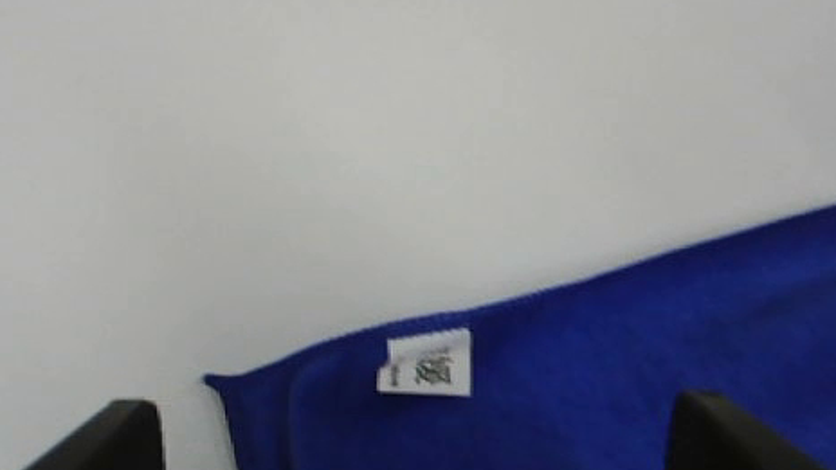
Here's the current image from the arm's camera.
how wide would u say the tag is 0.025 m
